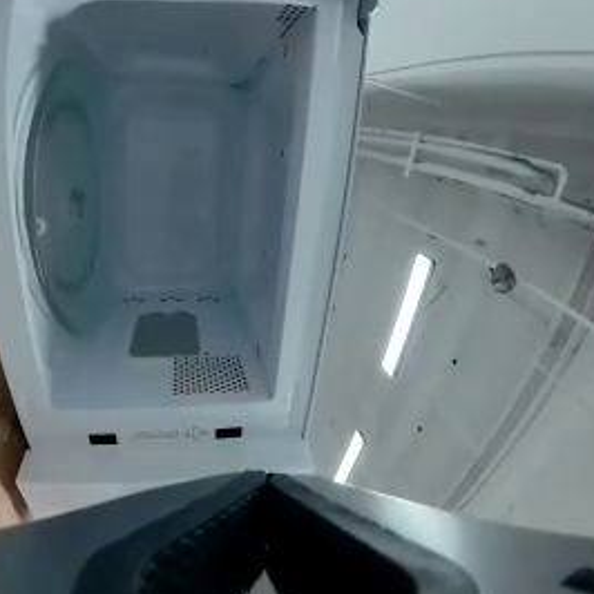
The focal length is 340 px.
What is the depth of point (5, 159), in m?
0.153
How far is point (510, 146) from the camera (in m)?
2.038
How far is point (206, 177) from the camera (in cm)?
42.5
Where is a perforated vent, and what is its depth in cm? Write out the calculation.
Position in the image: (199, 376)
Edges: (173, 375), (244, 375)
Span in the image = 244 - 173 = 71 px
Physical span ≈ 6.3 cm
Depth = focal length · physical span / span in the image = 340 · 6.3 / 71 = 30.2 cm
